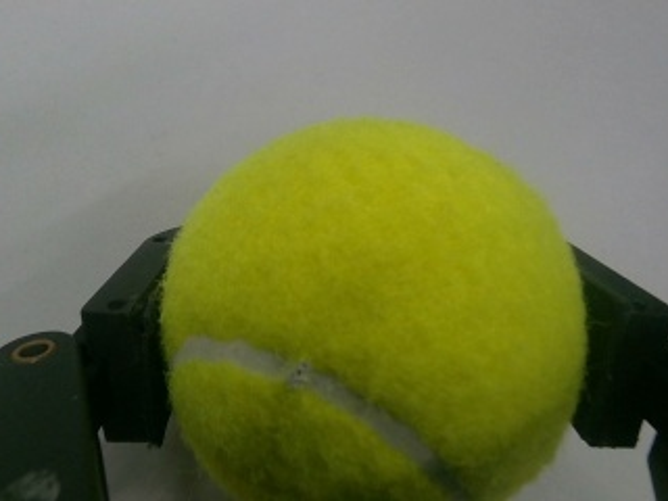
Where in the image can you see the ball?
(372,303)

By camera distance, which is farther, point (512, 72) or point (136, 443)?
point (512, 72)

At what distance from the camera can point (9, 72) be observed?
11.8cm

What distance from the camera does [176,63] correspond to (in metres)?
0.133

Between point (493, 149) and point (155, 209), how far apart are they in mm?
108

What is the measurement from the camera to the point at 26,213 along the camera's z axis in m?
0.105

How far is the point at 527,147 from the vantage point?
0.512ft

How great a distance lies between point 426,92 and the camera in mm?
154

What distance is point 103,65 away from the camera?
12.6 centimetres

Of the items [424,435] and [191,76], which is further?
[191,76]

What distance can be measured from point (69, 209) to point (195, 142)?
37 millimetres

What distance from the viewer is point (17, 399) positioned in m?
0.055

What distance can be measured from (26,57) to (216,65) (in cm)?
5.3

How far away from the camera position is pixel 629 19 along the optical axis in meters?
0.201

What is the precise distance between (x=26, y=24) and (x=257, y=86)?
0.227ft

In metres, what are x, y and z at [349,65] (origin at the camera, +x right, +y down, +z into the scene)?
(0.005, -0.061, 0.150)

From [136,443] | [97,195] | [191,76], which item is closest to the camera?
[136,443]

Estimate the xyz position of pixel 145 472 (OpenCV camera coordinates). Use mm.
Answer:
(-35, 41, 81)
